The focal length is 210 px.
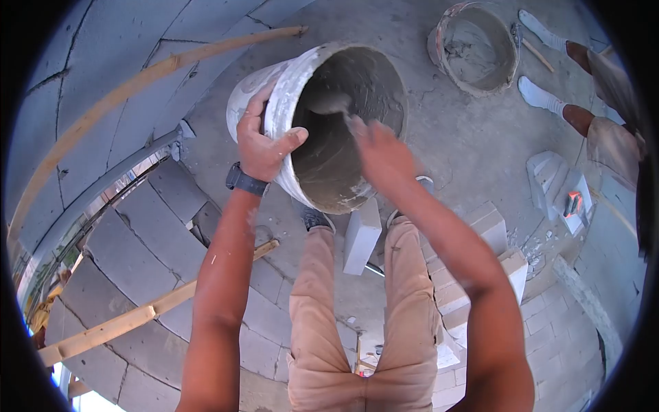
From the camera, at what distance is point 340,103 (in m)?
0.380

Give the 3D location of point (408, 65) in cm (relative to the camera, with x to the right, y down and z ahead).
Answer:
(25.4, -46.1, 52.7)

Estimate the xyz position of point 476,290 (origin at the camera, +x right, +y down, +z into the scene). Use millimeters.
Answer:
(223, 123, 246)

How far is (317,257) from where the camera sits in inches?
28.98

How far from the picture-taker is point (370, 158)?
1.114 feet

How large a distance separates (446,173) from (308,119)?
554 millimetres

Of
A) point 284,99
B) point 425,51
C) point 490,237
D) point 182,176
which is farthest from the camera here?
point 182,176

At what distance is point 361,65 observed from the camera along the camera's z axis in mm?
366

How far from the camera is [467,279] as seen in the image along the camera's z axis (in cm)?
26.6

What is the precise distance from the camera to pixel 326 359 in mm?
455

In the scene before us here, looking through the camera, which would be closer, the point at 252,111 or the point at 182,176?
the point at 252,111

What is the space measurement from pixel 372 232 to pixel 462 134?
497 mm

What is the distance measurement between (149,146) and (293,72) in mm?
701

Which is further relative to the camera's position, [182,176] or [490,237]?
[182,176]

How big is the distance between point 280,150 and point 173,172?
2.671ft

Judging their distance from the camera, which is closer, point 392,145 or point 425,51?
point 392,145

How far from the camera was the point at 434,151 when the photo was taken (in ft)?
2.258

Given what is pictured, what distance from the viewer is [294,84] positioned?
241mm

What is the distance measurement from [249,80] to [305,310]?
0.623m

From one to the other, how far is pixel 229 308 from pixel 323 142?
49.1 centimetres

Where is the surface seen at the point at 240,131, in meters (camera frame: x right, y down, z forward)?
(-0.122, -0.106, 0.259)

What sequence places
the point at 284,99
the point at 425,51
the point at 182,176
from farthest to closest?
the point at 182,176, the point at 425,51, the point at 284,99

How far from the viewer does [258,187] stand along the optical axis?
0.972 ft
